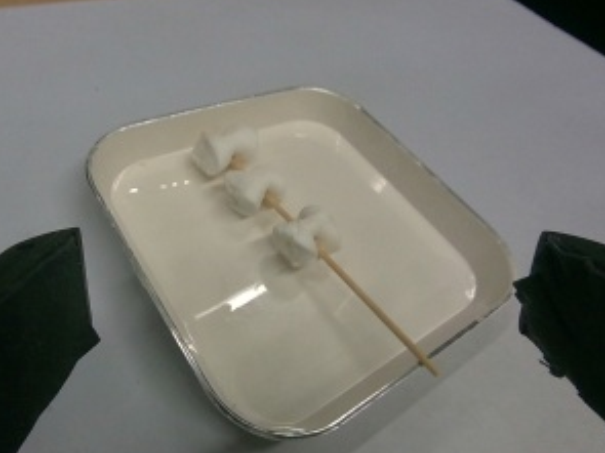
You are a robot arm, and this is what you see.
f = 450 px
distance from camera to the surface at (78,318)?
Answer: ~8.0 cm
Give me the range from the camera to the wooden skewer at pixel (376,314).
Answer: ~17.4 cm
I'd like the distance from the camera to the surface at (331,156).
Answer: ~24.3 cm
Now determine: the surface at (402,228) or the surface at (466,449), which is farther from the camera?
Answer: the surface at (402,228)
